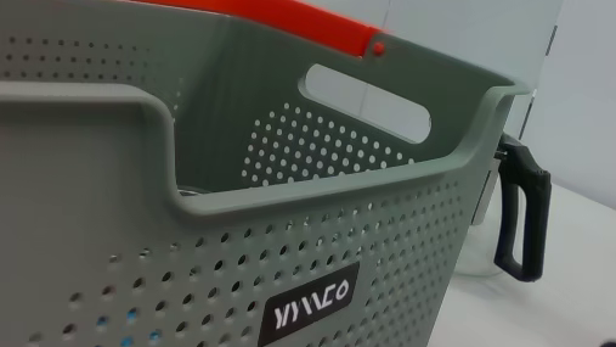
Q1. What is the longest dimension of the black handle at pixel <519, 171>?
A) 37.7 centimetres B) 10.9 centimetres C) 20.3 centimetres D) 5.9 centimetres
A1. B

